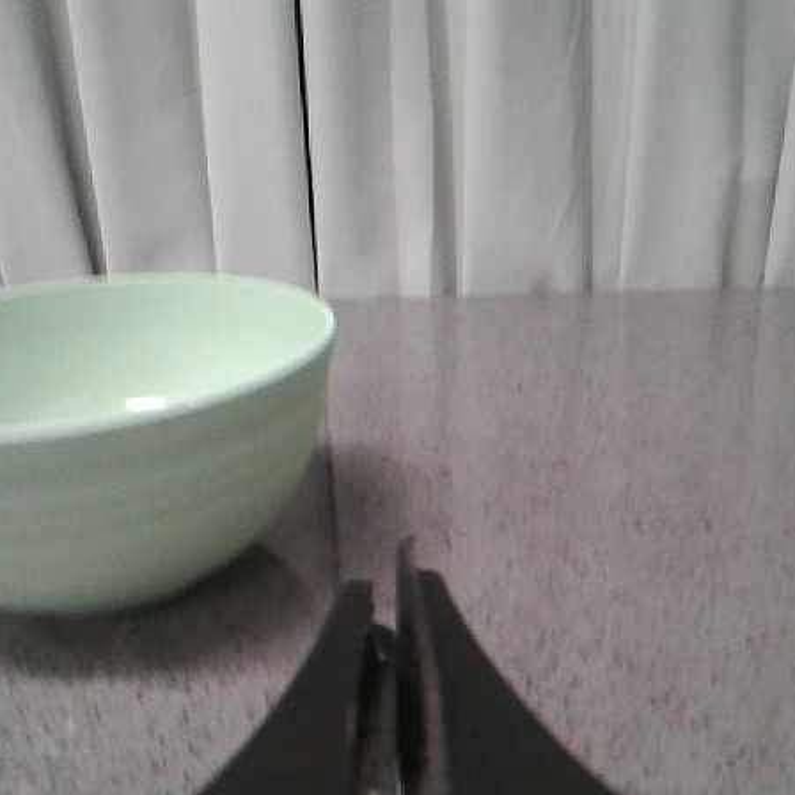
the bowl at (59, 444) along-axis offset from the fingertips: 13.4 centimeters
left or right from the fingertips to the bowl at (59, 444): left
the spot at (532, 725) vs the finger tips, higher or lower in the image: lower
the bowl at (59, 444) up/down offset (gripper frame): 2.8 centimeters down
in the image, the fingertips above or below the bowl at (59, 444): below
